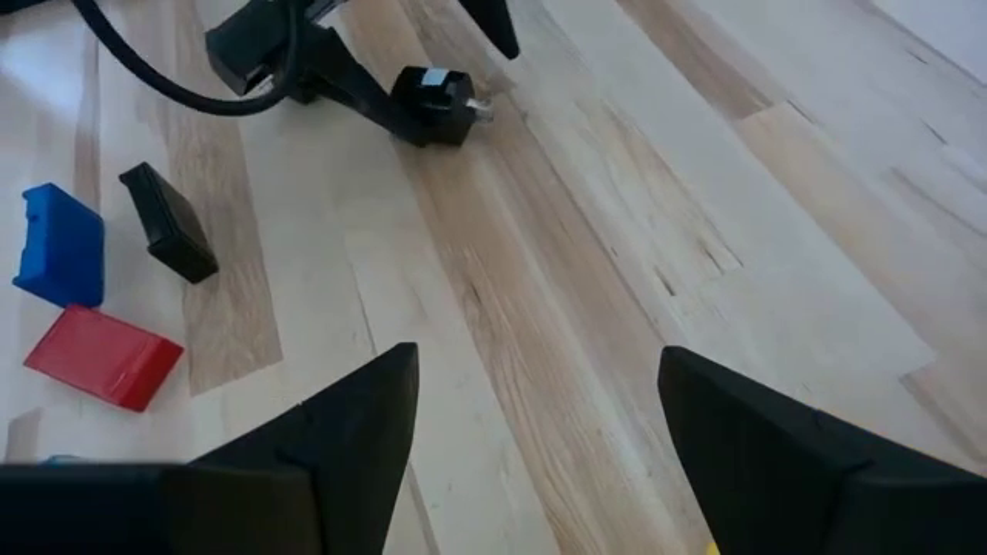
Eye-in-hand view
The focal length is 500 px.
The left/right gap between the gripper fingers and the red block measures 198 mm to the left.
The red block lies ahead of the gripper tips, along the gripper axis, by 111 mm.
